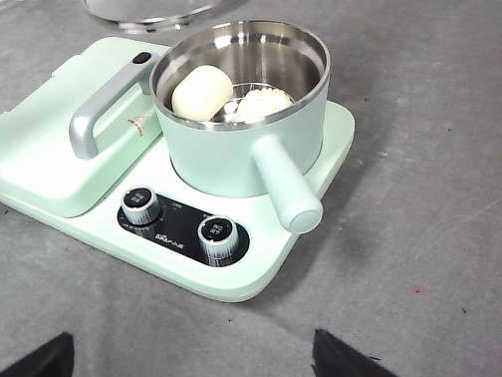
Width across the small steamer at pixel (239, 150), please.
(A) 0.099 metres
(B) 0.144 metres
B
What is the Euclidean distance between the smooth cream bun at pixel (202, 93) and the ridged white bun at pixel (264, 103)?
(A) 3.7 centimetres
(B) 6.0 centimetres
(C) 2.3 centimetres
B
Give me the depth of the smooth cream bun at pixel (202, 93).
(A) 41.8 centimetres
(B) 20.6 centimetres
A
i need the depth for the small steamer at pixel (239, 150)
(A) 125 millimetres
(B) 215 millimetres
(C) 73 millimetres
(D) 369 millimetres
D
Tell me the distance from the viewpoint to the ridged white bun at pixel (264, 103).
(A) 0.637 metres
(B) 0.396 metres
B
